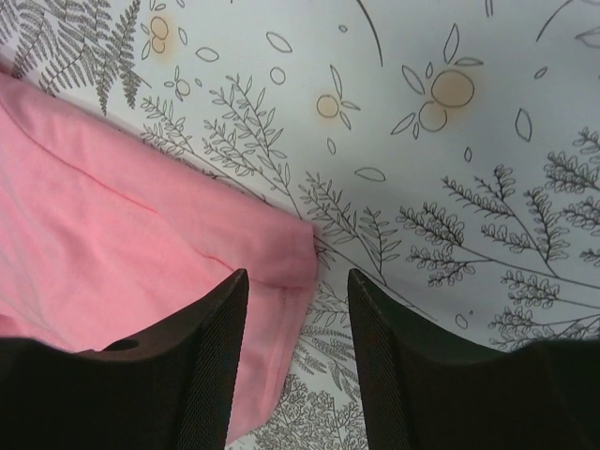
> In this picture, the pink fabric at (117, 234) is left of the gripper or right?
left
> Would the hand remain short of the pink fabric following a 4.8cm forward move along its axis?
no
